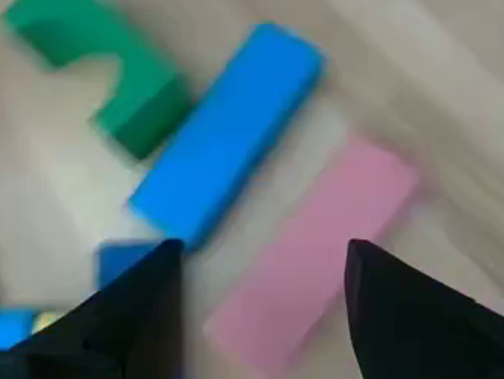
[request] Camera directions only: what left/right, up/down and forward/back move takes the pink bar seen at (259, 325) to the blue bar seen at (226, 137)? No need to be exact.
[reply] left 10 millimeters, up 58 millimeters and forward 3 millimeters
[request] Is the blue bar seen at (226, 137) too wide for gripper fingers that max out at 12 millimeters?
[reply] yep
